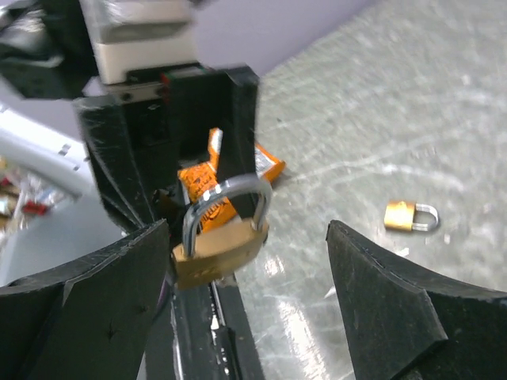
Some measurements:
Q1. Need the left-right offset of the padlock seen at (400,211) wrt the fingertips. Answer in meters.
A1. 0.174 meters right

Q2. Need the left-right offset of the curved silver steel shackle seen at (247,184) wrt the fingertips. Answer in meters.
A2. 0.001 meters left

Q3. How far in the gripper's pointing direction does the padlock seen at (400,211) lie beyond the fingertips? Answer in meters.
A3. 0.138 meters

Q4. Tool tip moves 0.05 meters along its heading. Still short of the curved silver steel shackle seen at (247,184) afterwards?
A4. No

